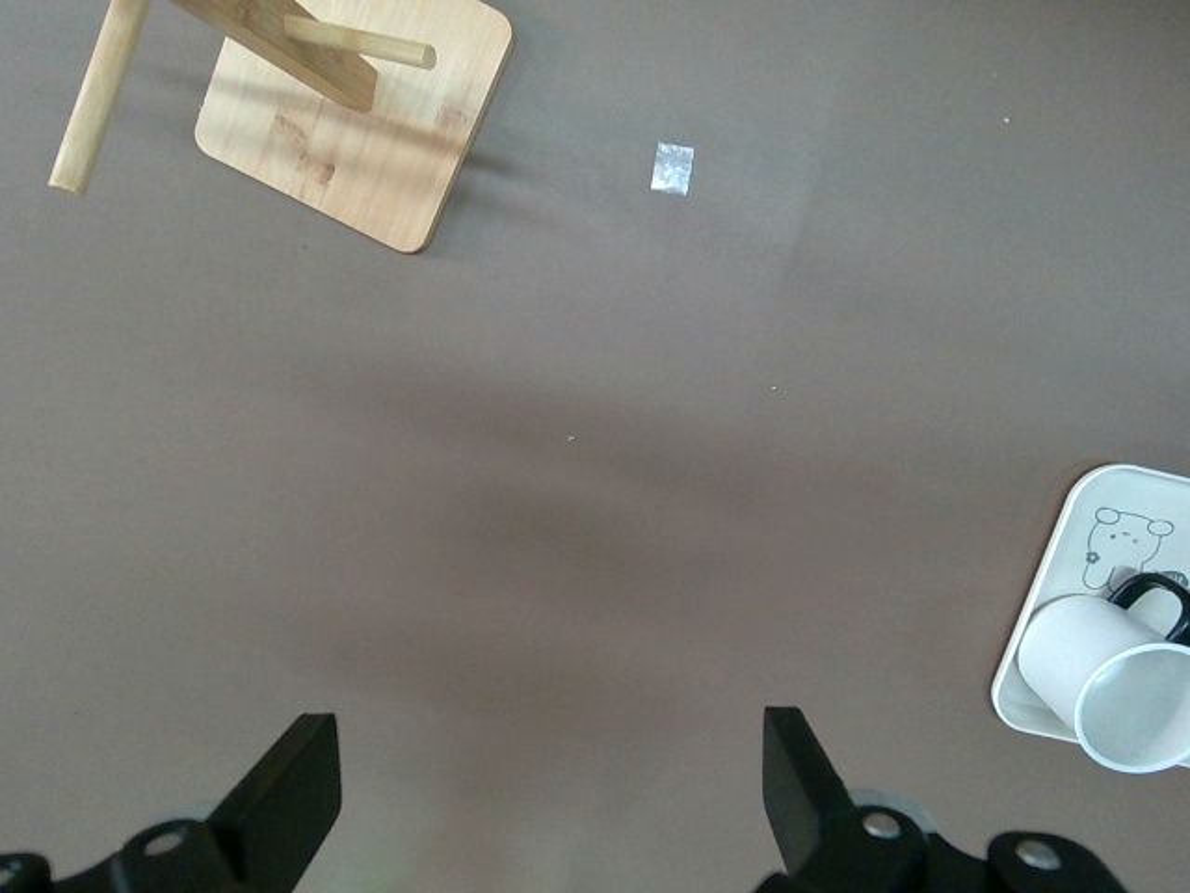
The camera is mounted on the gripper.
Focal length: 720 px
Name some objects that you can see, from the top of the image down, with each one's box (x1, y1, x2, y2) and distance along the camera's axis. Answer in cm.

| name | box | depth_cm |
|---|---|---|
| wooden mug rack | [50, 0, 513, 253] | 45.3 |
| silver square sticker | [651, 143, 694, 195] | 46.6 |
| white tray | [991, 465, 1190, 742] | 52.0 |
| white mug | [1017, 573, 1190, 774] | 52.8 |

